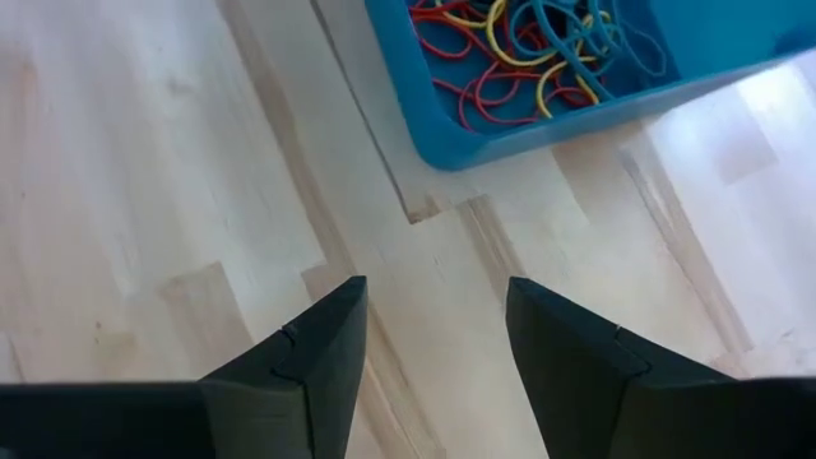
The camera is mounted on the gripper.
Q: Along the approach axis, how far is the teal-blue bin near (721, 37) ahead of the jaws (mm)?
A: roughly 156mm
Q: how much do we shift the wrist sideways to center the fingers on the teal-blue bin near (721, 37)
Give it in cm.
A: right: 16.5cm
